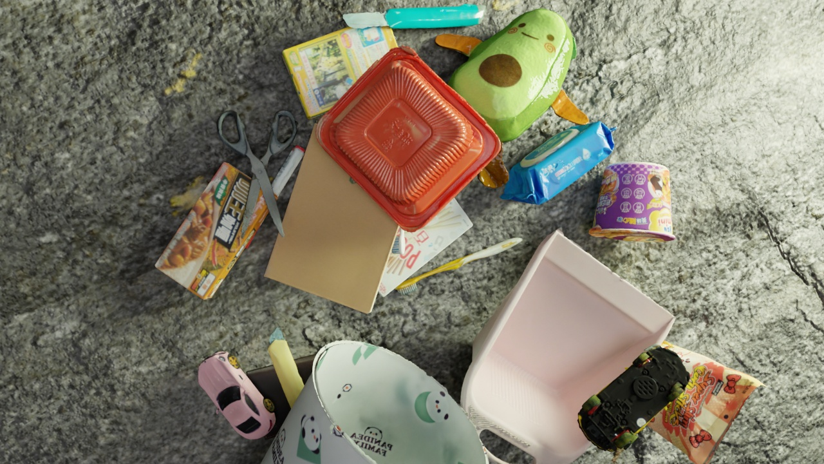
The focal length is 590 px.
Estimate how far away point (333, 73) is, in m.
0.728
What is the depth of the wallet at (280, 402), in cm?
77.6
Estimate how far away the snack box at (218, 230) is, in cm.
72.2
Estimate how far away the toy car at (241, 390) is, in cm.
73.9
